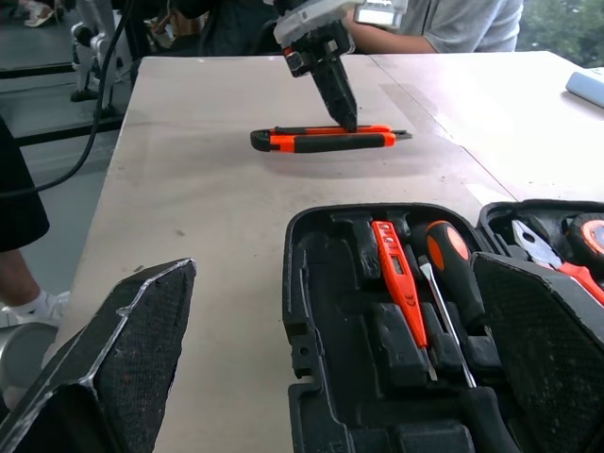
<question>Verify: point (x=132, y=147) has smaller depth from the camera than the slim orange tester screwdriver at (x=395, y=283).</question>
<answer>nope</answer>
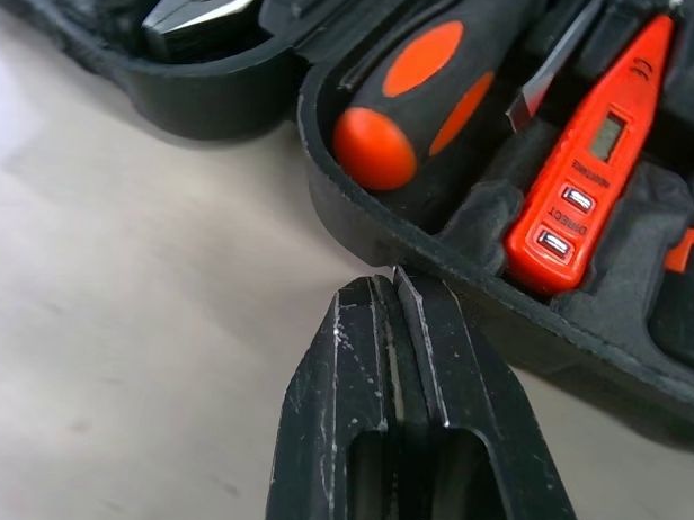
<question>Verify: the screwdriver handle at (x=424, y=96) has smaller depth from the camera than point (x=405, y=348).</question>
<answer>nope</answer>
